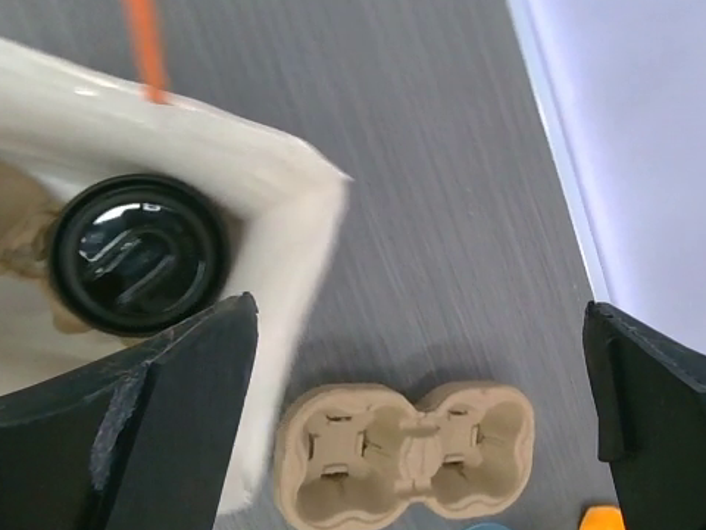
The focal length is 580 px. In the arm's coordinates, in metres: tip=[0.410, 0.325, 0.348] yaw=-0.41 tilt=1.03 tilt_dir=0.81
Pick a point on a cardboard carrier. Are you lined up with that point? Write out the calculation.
Cardboard carrier: at (0, 221)
Going straight down, the gripper lands at: (214, 288)
Gap right in the image ≈ -0.130 m
Gap up in the image ≈ 0.041 m
Image right, in the arm's axes = (cos(yaw), sin(yaw)) = (cos(-0.41), sin(-0.41)) = (0.917, -0.399)
Image up, in the arm's axes = (-sin(yaw), cos(yaw)) = (0.399, 0.917)
Move = gap right × image right + gap up × image up = -0.130 × (0.917, -0.399) + 0.041 × (0.399, 0.917) = (-0.103, 0.089) m
Goal = tip + move = (0.410, 0.325) + (-0.103, 0.089) = (0.307, 0.414) m
Distance to move = √((-0.103)² + 0.089²) = 0.136 m
Lined up (within 0.02 m)? 0.136 ≥ 0.02, so no
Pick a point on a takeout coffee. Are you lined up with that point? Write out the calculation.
Takeout coffee: at (140, 256)
Going straight down, the gripper lands at: (214, 288)
Gap right in the image ≈ -0.056 m
Gap up in the image ≈ 0.018 m
Image right, in the arm's axes = (cos(yaw), sin(yaw)) = (cos(-0.41), sin(-0.41)) = (0.917, -0.399)
Image up, in the arm's axes = (-sin(yaw), cos(yaw)) = (0.399, 0.917)
Move = gap right × image right + gap up × image up = -0.056 × (0.917, -0.399) + 0.018 × (0.399, 0.917) = (-0.044, 0.039) m
Goal = tip + move = (0.410, 0.325) + (-0.044, 0.039) = (0.366, 0.364) m
Distance to move = √((-0.044)² + 0.039²) = 0.059 m
Lined up (within 0.02 m)? 0.059 ≥ 0.02, so no
